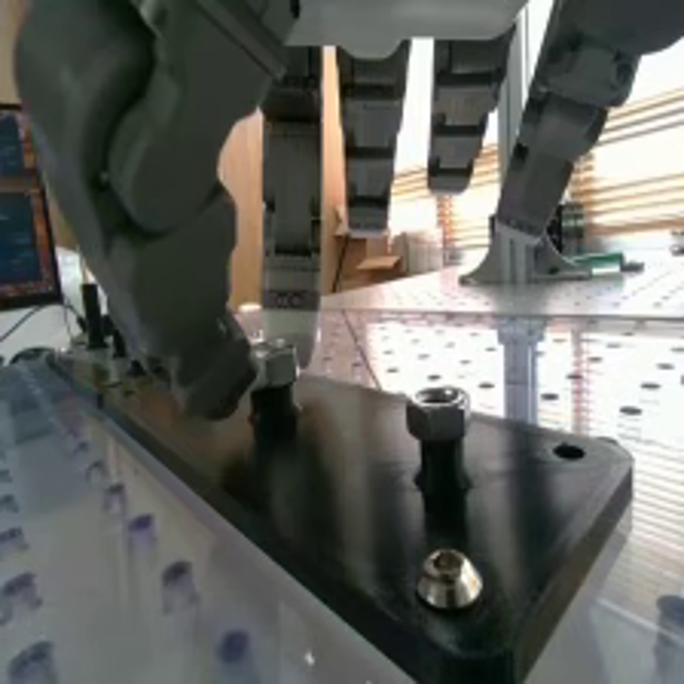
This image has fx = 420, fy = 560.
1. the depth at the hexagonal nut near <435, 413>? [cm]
8.4
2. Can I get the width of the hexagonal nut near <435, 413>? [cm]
1.2
